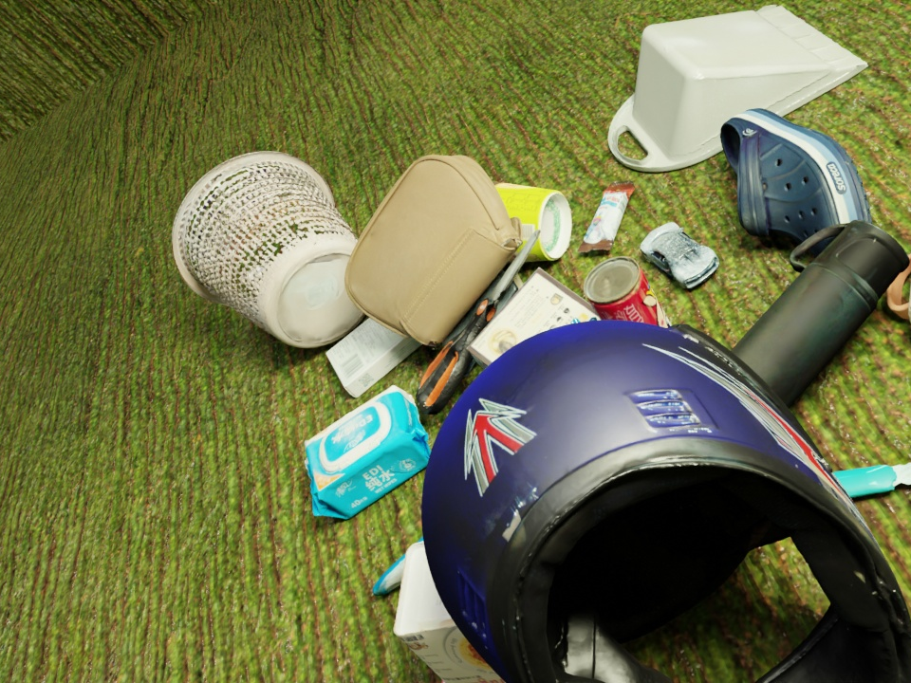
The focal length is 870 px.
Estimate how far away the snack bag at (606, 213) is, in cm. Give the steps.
Endpoints: (624, 182), (593, 251)
Actual size ≈ 8.7 cm
Size in pixels = sqrt((624 - 593)^2 + (251 - 182)^2) = 76 px
Distance = focal length * actual size / size in pixels = 870 * 8.7 / 76 = 99.6 cm
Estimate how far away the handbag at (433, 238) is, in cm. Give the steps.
Endpoints: (487, 173), (371, 318)
Actual size ≈ 20.2 cm
Size in pixels = sqrt((487 - 371)^2 + (318 - 173)^2) = 186 px
Distance = focal length * actual size / size in pixels = 870 * 20.2 / 186 = 94.5 cm
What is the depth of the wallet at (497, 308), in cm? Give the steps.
Endpoints: (516, 276), (468, 376)
Actual size ≈ 12.4 cm
Size in pixels = sqrt((516 - 468)^2 + (376 - 276)^2) = 111 px
Distance = focal length * actual size / size in pixels = 870 * 12.4 / 111 = 97.2 cm
